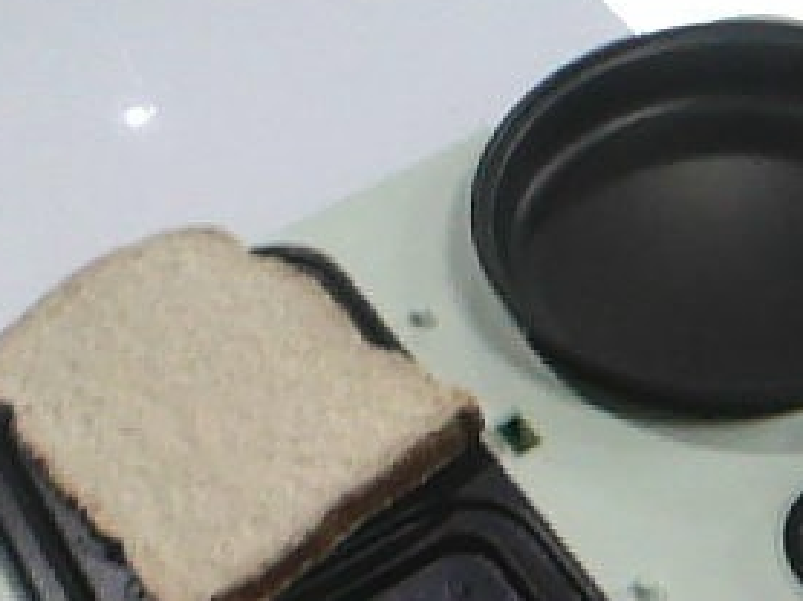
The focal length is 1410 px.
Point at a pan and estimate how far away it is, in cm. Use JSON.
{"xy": [738, 218], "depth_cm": 46.8}
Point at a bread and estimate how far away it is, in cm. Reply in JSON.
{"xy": [192, 385], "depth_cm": 42.2}
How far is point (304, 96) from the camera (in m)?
0.606
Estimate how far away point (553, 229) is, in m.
0.470
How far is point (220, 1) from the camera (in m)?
0.649
